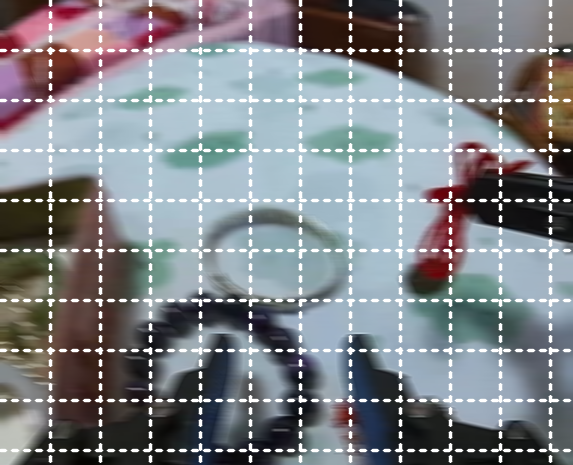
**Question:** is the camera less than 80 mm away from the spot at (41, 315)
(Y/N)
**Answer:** N

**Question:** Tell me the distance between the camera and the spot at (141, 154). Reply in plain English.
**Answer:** Close to 235 mm.

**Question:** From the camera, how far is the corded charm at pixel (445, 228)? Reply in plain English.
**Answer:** Maybe 119 mm.

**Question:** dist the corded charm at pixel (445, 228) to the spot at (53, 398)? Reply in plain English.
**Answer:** I'd say 146 mm.

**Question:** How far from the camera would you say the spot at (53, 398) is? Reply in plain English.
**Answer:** About 75 mm from the camera.

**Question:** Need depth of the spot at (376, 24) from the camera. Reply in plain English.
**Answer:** Its depth is about 1208 mm.

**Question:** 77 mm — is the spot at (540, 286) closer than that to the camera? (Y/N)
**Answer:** N

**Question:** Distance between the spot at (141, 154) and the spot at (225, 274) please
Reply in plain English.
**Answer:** They're about 131 mm apart.

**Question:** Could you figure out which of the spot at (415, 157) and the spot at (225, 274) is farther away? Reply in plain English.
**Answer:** The spot at (415, 157) lies farther out.

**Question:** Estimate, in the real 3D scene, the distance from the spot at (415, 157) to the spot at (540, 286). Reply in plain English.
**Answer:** ~128 mm

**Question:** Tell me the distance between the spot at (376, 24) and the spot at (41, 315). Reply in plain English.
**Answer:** approx 1500 mm

